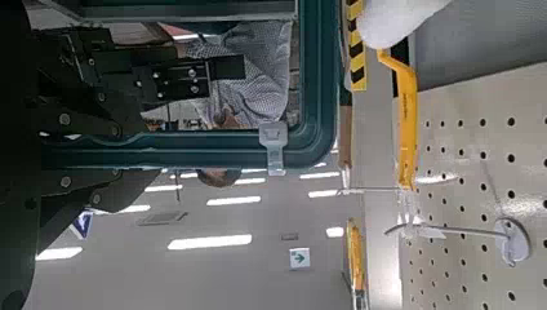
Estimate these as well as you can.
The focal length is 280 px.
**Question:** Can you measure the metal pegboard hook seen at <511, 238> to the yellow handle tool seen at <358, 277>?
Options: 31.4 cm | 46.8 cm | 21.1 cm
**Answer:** 21.1 cm

